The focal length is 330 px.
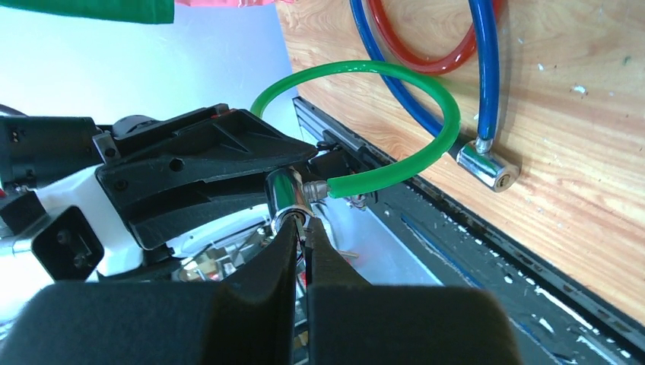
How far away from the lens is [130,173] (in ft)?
0.609

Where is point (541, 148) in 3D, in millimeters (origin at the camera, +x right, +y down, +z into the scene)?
(150, -21, 219)

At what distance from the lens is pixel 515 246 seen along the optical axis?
0.290 metres

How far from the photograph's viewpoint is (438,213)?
379 millimetres

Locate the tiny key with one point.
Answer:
(304,219)

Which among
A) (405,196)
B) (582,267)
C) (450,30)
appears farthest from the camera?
(405,196)

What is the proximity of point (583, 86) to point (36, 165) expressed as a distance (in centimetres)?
34.3

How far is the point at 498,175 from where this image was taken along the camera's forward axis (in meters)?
0.236

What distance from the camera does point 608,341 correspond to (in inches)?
8.98

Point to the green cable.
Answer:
[426,152]

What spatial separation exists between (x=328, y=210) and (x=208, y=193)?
729 millimetres

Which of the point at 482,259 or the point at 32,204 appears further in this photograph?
the point at 482,259

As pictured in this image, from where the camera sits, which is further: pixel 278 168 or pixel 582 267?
pixel 582 267

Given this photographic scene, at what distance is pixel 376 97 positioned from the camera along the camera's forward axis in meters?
0.413

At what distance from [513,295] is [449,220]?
9.5 centimetres

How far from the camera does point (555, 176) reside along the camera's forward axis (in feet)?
0.709

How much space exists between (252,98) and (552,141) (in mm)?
687

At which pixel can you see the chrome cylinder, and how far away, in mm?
(284, 191), 167 mm

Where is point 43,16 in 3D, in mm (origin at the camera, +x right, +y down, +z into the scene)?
(-503, -300, 592)

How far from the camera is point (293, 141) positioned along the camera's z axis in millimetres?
207
